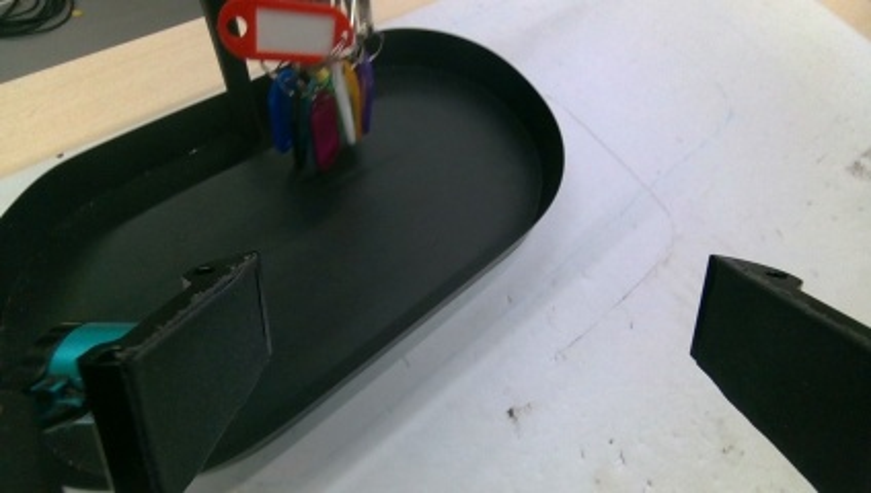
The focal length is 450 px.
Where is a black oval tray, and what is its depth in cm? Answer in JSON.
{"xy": [379, 233], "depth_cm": 24.4}
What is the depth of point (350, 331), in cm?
22.0
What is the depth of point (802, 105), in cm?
35.2
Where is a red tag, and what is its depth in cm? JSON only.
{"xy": [288, 31], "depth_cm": 15.8}
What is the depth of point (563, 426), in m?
0.219
